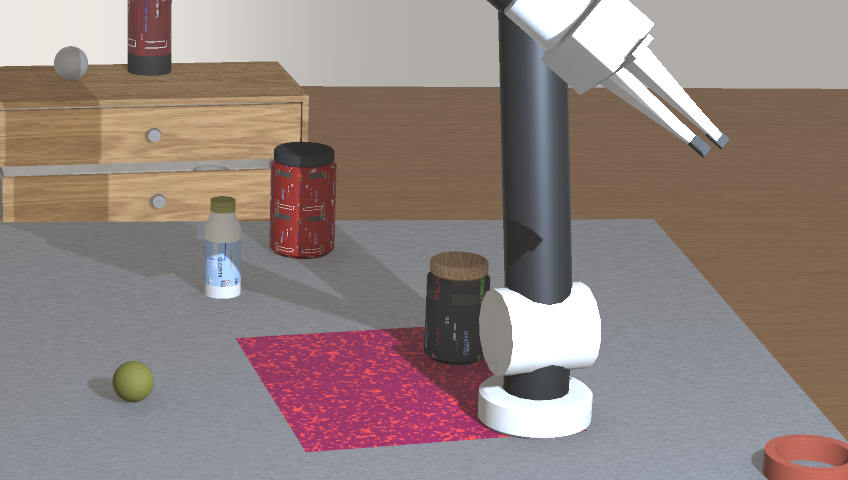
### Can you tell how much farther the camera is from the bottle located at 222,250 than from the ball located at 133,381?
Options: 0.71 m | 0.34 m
0.34 m

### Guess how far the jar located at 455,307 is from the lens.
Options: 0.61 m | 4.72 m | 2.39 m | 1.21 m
2.39 m

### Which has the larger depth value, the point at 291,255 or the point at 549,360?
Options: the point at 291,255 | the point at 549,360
the point at 291,255

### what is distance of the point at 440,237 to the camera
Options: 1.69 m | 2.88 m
2.88 m

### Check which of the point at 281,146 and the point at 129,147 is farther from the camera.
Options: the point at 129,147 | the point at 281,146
the point at 129,147

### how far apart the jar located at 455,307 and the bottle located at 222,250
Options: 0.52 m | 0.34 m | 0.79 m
0.34 m

